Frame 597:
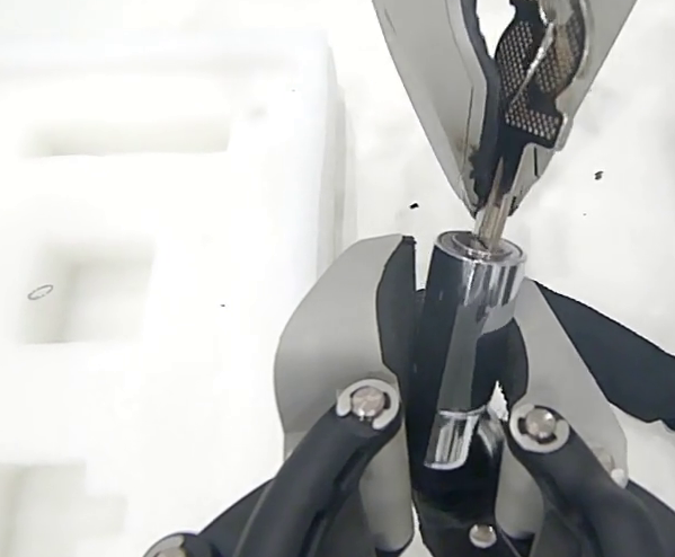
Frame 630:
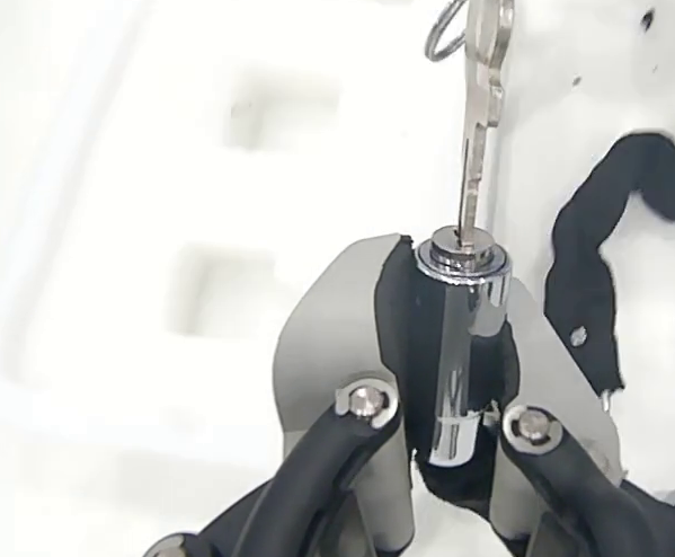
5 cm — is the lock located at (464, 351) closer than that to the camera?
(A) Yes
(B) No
B
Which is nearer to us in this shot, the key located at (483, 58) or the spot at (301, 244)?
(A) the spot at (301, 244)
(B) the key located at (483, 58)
B
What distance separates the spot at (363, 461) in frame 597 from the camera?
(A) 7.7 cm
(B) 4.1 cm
A
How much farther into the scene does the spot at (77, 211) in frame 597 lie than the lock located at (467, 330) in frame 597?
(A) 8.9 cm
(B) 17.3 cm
B
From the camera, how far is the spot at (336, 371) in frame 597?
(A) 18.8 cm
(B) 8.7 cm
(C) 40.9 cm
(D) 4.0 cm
B
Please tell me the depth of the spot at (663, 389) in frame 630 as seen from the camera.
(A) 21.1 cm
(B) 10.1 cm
A
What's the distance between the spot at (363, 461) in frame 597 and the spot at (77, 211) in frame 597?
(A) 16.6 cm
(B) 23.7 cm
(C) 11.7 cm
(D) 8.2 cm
B
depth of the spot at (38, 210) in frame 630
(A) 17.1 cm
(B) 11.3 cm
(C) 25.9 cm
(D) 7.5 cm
C
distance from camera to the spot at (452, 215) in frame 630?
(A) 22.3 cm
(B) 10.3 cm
A
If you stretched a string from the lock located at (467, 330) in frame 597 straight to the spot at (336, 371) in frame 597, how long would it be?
2.8 cm.
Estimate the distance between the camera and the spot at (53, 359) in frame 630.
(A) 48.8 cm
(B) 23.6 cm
B
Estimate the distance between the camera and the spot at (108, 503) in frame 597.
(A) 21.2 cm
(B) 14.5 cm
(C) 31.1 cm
A
